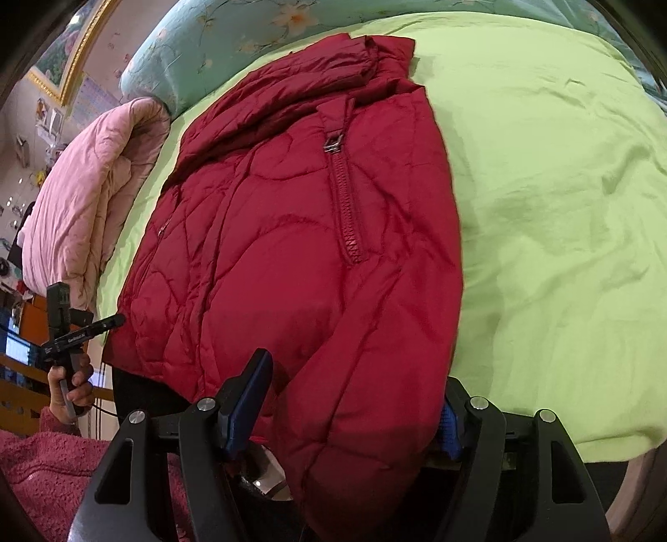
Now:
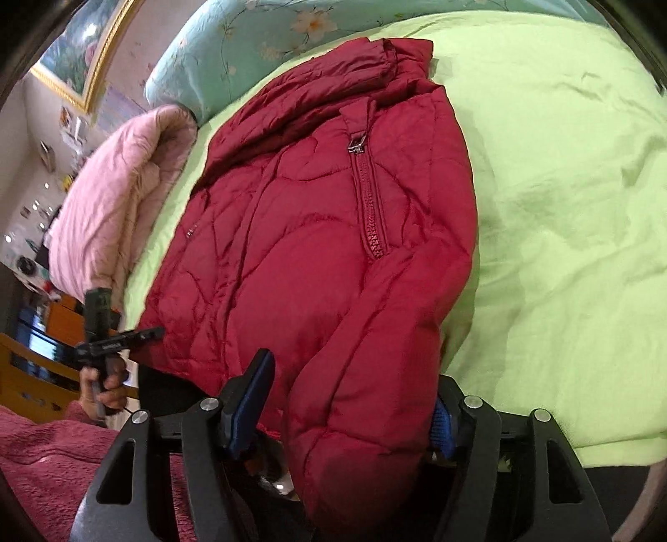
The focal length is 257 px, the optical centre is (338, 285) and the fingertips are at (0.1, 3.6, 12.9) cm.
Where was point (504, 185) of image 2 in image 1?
[483, 190]
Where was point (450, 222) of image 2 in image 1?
[431, 230]
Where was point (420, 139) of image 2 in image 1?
[399, 141]
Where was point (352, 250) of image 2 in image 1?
[330, 255]
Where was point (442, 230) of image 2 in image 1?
[424, 238]
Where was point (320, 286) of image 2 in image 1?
[298, 292]
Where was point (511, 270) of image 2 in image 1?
[489, 275]
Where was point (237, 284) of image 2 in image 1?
[210, 285]
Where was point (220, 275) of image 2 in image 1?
[192, 276]
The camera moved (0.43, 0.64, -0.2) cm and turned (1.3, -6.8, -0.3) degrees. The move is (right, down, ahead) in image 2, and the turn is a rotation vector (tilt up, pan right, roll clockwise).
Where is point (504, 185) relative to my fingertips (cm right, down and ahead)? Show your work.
Same point in image 1: (483, 190)
Lens distortion: too large to triangulate
Depth by eye ≈ 14.3 cm
Right of the camera ≈ 11.8 cm
Down from the camera ≈ -7.0 cm
Offset = (right, down, depth) − fingertips = (11.8, -7.0, 14.3) − (0.1, 3.6, 12.9) = (11.7, -10.6, 1.4) cm
Between the fingers? no
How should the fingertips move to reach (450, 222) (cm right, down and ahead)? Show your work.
Same point in image 1: (431, 230)
Lens distortion: too large to triangulate
Depth by eye ≈ 11.1 cm
Right of the camera ≈ 5.3 cm
Down from the camera ≈ -3.0 cm
Offset = (right, down, depth) − fingertips = (5.3, -3.0, 11.1) − (0.1, 3.6, 12.9) = (5.2, -6.6, -1.8) cm
Between the fingers? no
